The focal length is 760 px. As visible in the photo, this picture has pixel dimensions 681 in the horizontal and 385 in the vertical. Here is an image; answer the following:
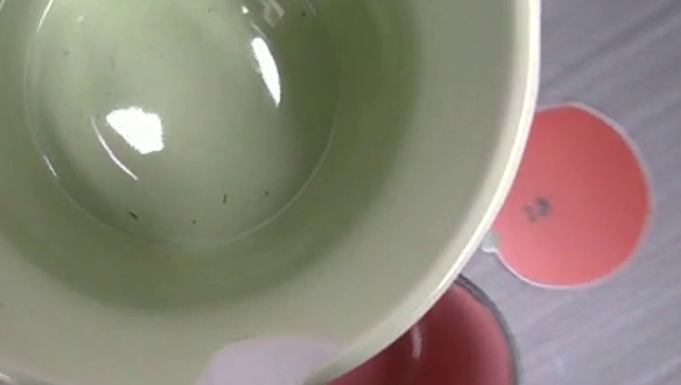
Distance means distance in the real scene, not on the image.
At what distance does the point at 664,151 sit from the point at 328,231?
0.314 m

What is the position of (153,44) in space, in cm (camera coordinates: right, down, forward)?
(-3.3, -2.6, 13.2)

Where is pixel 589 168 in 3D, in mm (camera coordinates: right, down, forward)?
(115, -10, 389)

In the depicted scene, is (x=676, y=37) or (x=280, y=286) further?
(x=676, y=37)

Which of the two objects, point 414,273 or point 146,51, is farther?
point 146,51

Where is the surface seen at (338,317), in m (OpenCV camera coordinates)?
(-0.001, 0.017, 0.103)

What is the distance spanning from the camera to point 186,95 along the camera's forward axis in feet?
0.434

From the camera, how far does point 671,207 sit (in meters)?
0.394

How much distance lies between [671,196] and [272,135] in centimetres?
30.8

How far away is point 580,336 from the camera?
386 mm

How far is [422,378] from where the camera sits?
0.367 metres

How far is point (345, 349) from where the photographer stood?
9.9 centimetres

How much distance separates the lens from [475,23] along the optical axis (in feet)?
0.348

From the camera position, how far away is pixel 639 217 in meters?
0.391

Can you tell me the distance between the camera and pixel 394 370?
36.7 cm

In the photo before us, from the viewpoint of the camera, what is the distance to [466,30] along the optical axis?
0.107 metres

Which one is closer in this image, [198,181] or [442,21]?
[442,21]

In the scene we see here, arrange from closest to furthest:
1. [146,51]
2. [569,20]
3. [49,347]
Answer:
[49,347], [146,51], [569,20]

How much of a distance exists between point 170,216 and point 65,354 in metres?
0.039

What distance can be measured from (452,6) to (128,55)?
56mm

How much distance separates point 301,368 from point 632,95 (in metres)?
0.332

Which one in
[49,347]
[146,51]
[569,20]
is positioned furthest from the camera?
[569,20]
